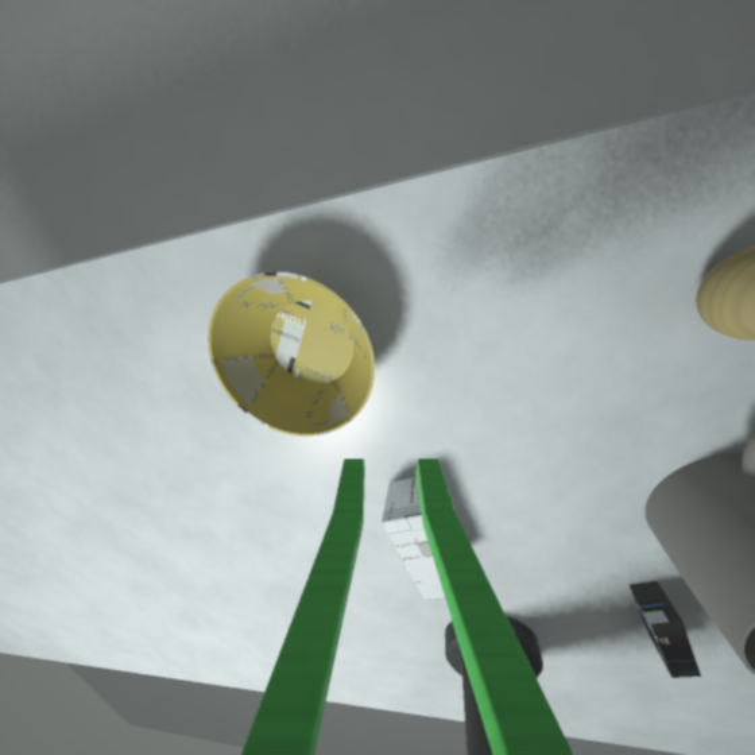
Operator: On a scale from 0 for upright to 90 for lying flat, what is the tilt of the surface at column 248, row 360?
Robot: 30°
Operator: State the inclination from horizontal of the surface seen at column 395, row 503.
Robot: 90°
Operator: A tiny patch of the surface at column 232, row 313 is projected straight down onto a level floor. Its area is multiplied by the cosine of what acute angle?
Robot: 64°
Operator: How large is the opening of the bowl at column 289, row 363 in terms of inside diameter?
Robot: 9.5 cm
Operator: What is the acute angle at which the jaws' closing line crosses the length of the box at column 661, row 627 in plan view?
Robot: 60°
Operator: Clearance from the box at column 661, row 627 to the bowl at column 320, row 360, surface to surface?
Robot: 26.5 cm
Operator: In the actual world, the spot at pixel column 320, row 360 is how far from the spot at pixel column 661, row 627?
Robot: 31.1 cm
